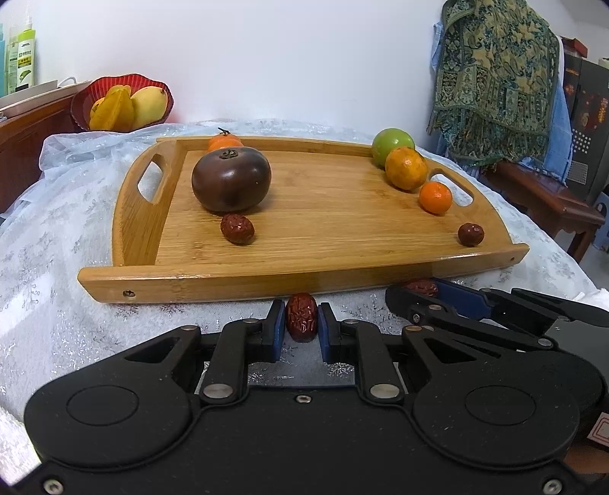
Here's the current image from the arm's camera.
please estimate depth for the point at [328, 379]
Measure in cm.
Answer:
13.4
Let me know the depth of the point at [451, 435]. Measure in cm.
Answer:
4.0
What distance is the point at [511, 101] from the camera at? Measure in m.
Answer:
0.621
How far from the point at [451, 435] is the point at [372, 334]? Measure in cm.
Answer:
5.2
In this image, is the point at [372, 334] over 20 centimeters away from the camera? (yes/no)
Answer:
no
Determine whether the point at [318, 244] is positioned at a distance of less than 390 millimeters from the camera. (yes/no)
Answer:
yes
